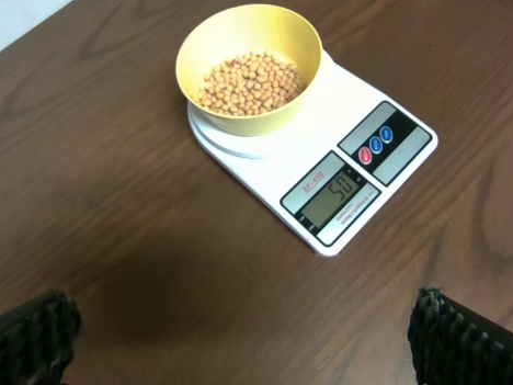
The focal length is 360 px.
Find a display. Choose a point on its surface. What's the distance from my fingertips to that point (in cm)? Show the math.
Where the fingertips would meet: pixel (243, 314), depth ≈ 9.5 cm
Display: pixel (340, 189), depth ≈ 29.7 cm
Ahead = object depth - fingertip depth = 29.7 - 9.5 = 20.2 cm
Right of the fingertips ≈ 7.9 cm
Down from the fingertips ≈ -3.3 cm
Distance = √(ahead² + right² + down²) = √(20.2² + 7.9² + (-3.3)²) = 21.9 cm
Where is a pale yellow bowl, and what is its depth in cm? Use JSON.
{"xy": [250, 27], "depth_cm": 32.2}
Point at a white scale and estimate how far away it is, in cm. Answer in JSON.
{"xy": [326, 167], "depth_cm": 30.4}
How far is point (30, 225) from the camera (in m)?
0.34
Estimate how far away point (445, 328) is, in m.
0.08
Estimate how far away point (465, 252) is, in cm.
28.0
